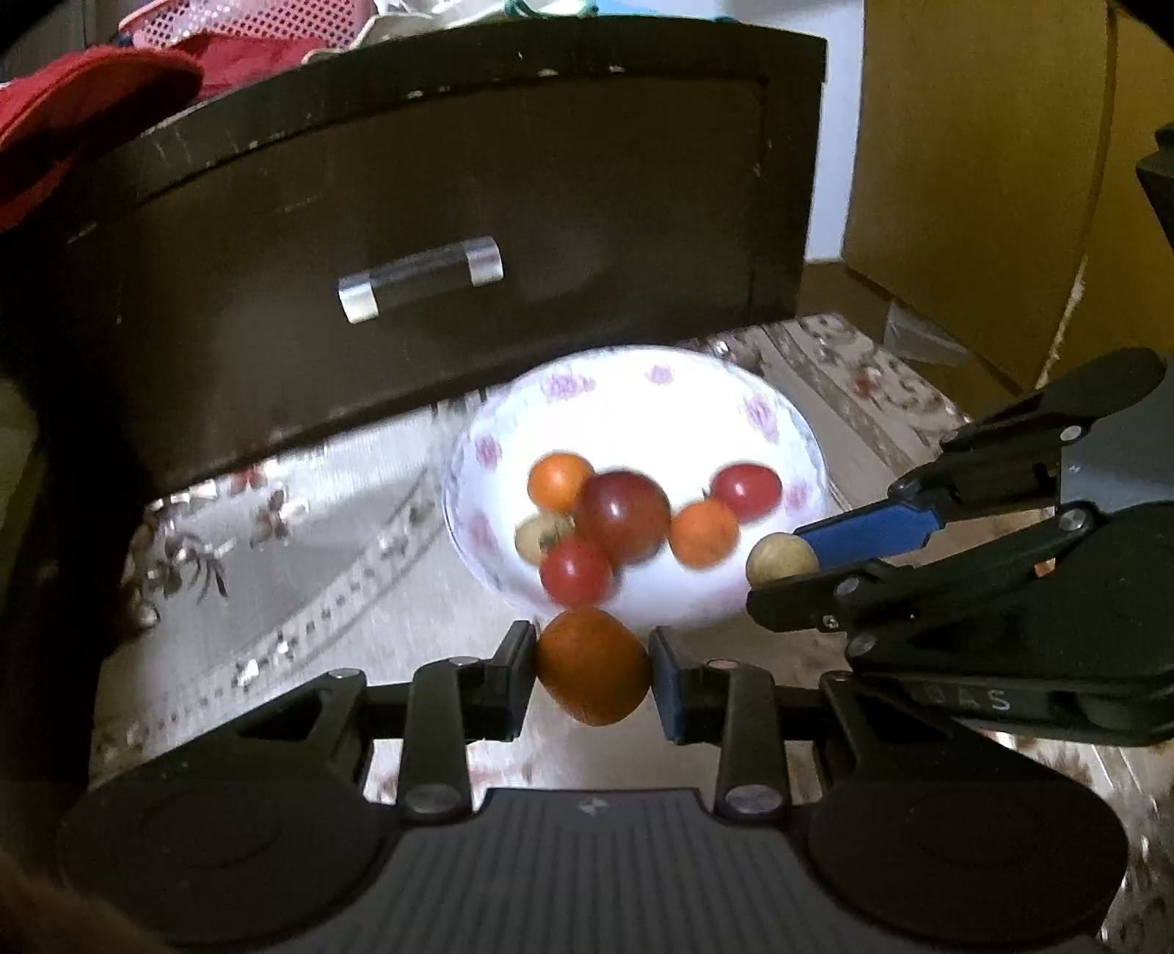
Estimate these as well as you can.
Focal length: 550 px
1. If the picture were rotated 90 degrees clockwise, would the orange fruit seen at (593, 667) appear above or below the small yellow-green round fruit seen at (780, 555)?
above
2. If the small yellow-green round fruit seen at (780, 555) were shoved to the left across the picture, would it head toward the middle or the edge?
the middle
